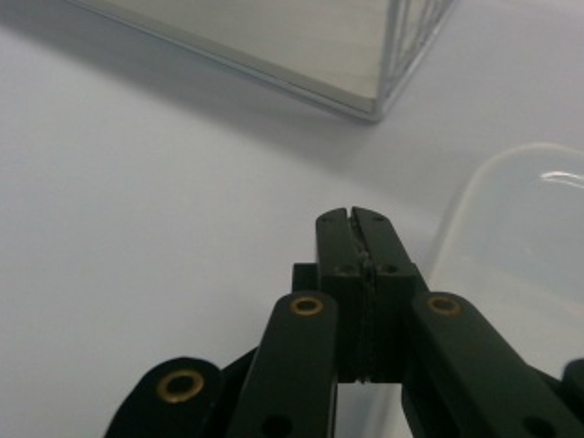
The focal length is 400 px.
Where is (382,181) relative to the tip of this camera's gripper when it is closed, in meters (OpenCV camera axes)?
(0.029, -0.027, 0.081)

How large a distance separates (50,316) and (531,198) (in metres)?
0.22

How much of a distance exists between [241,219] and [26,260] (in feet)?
0.34

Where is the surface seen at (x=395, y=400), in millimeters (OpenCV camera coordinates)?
(38, 67, 143)

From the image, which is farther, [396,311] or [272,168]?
[272,168]

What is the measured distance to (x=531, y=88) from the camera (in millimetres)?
211

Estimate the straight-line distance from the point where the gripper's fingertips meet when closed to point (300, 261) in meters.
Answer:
0.07

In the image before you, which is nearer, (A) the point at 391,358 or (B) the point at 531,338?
(A) the point at 391,358

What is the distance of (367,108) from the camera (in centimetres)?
20.6

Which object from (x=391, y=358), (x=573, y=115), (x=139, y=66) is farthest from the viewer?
(x=139, y=66)

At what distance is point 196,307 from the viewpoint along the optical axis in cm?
17.2

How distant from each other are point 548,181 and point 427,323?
0.523 feet

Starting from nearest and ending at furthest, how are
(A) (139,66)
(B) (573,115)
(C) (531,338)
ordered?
(C) (531,338) < (B) (573,115) < (A) (139,66)

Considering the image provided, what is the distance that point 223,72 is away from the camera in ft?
0.79

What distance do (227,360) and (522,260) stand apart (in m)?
0.13

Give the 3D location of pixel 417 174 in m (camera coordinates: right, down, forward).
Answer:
(0.062, -0.022, 0.193)

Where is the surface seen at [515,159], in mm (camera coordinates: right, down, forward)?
(112, -30, 191)

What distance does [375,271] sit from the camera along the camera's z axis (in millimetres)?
81

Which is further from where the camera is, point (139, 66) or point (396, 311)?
point (139, 66)

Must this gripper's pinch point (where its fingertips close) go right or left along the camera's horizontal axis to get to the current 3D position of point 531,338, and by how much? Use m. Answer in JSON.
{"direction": "right", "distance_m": 0.080}

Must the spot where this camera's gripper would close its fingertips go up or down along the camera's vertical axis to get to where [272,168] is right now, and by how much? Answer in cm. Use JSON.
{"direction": "up", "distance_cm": 3.4}

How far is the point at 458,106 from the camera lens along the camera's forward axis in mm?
210

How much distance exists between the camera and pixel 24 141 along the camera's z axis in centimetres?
22.8

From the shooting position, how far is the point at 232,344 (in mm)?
162

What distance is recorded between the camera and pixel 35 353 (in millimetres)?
170

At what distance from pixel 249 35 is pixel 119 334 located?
175 millimetres
